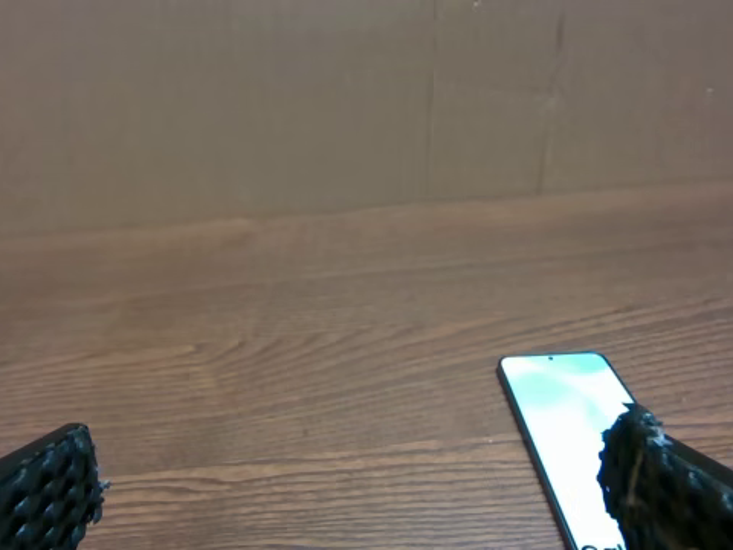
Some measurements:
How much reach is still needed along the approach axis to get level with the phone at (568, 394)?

Approx. 18.2 centimetres.

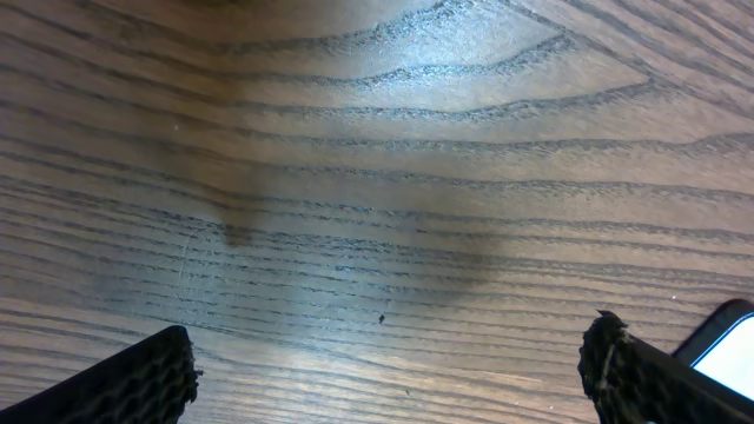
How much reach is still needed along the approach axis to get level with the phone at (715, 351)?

Approx. 4.7 centimetres.

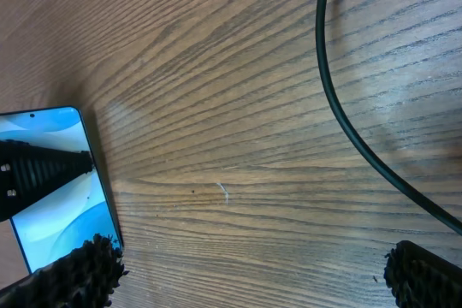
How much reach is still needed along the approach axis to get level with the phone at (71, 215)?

Approx. 13.9 centimetres.

